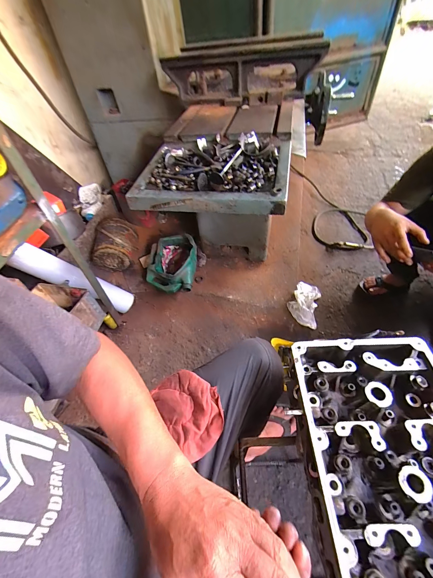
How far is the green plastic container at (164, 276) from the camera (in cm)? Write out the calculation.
Edges: (172, 235), (172, 293)
Actual span ~ 27.5 cm
Apparent span = 293 - 235 = 58 px
Focal length ~ 250 px
Distance = focal length * actual span / apparent span = 250 * 27.5 / 58 = 118.5 cm
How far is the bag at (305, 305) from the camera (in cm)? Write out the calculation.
Edges: (303, 282), (303, 326)
Actual span ~ 19.6 cm
Apparent span = 326 - 282 = 44 px
Distance = focal length * actual span / apparent span = 250 * 19.6 / 44 = 111.4 cm
